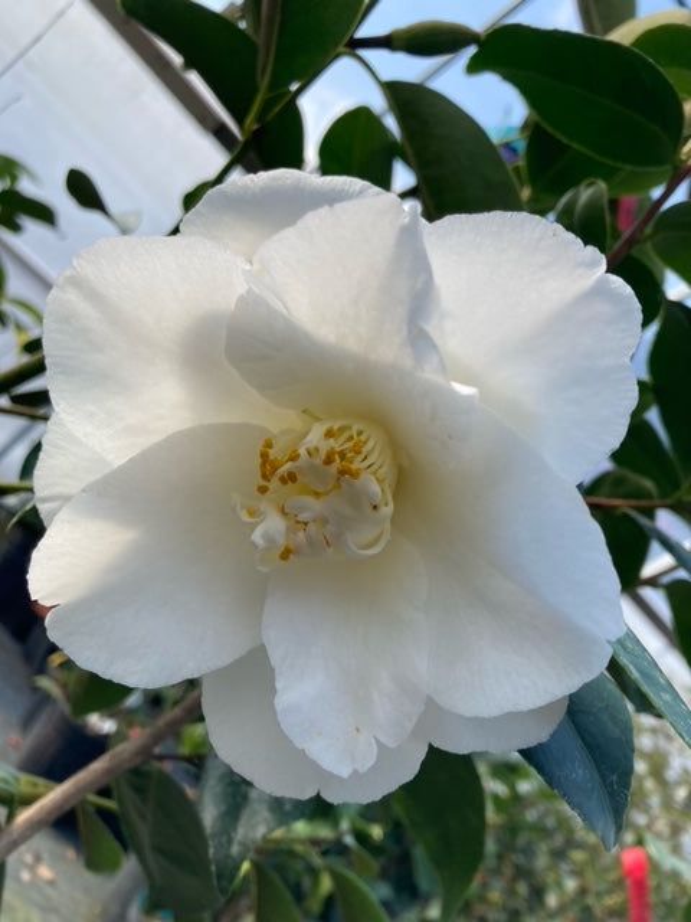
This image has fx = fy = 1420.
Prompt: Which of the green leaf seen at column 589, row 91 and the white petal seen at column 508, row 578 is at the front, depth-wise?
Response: The white petal.

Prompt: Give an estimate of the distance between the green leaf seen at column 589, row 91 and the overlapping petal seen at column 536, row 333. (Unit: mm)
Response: 124 millimetres.

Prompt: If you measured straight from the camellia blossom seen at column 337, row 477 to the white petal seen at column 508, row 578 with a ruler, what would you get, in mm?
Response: 36 millimetres.

